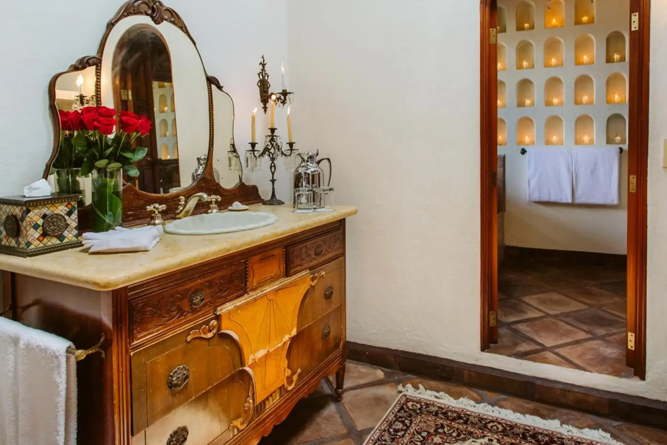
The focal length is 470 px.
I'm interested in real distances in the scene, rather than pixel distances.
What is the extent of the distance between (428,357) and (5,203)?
202cm

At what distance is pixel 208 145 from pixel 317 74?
2.77 feet

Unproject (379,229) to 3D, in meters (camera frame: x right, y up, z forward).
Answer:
(0.26, -0.04, 2.65)

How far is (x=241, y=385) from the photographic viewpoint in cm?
166

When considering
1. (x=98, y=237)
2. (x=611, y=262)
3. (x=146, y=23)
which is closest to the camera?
(x=98, y=237)

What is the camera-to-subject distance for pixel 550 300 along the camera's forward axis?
11.2 feet

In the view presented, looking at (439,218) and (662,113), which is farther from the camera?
(439,218)

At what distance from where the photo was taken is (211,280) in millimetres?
1491

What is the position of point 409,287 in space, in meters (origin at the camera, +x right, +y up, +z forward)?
(0.43, -0.36, 2.60)

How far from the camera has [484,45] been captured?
2233 mm

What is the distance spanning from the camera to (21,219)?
1373 mm

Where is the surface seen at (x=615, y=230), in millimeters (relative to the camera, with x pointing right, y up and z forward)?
(2542, -69, 4075)

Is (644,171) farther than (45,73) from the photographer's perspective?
Yes

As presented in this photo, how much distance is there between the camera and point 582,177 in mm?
4045

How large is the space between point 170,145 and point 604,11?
388 cm

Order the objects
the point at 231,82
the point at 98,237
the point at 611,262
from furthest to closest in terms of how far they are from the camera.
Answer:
the point at 611,262 → the point at 231,82 → the point at 98,237

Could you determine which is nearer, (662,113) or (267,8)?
(662,113)

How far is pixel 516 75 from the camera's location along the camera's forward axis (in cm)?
429

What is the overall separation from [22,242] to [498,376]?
2086 mm

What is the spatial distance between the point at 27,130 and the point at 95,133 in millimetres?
215

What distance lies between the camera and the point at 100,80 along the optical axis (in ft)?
5.65

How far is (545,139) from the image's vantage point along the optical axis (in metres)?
4.25

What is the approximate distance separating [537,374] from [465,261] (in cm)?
65
